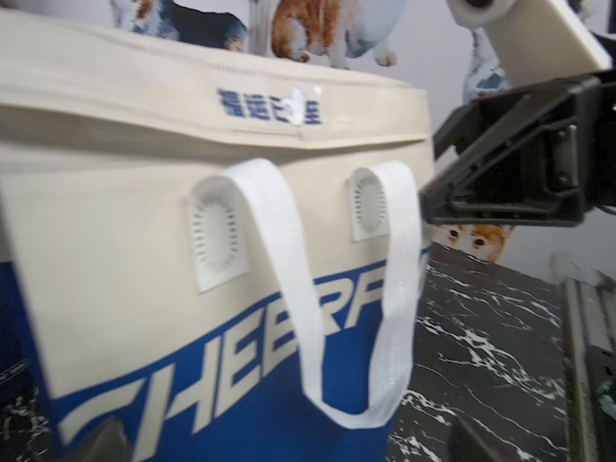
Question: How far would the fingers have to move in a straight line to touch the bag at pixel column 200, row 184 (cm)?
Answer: 7.4 cm

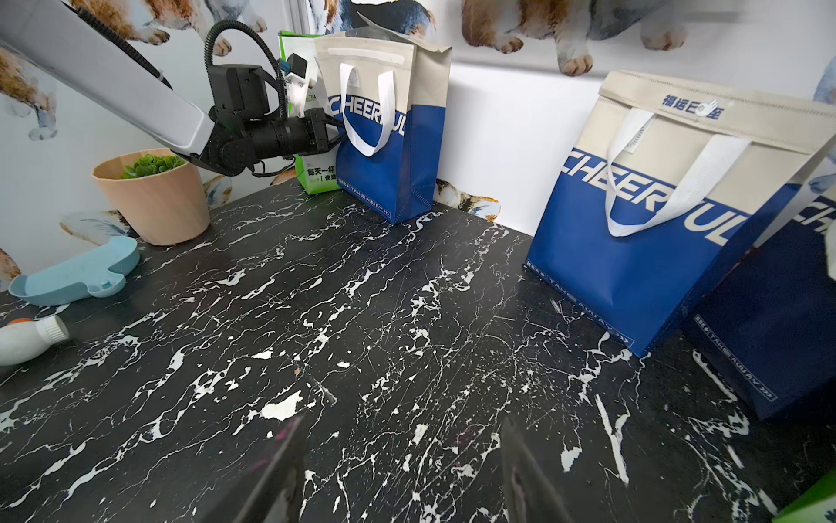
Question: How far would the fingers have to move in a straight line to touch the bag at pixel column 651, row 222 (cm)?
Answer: 35.5 cm

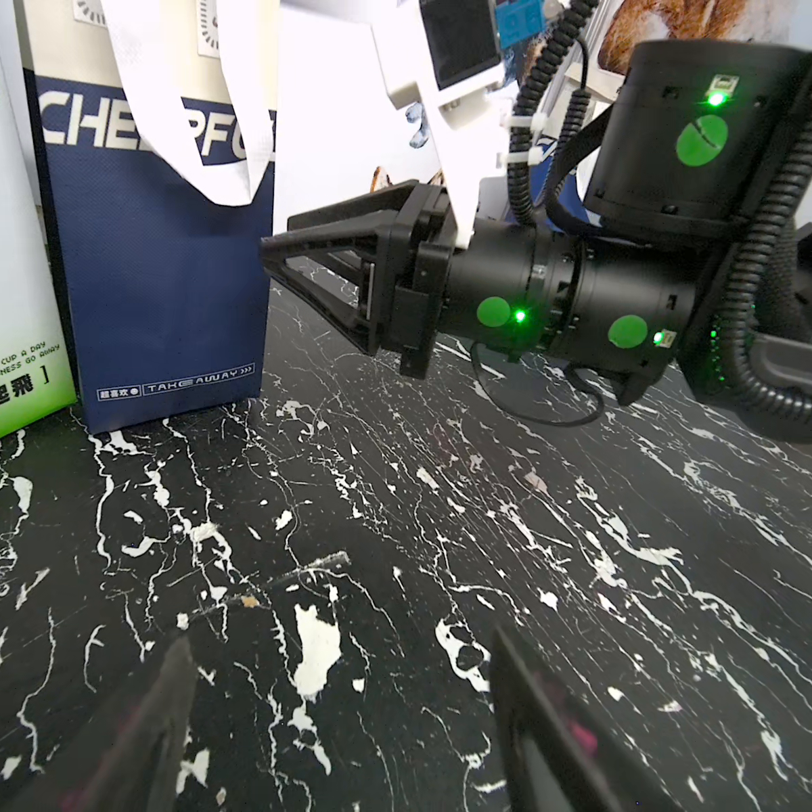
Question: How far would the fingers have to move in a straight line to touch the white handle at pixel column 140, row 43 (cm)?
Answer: 24.2 cm

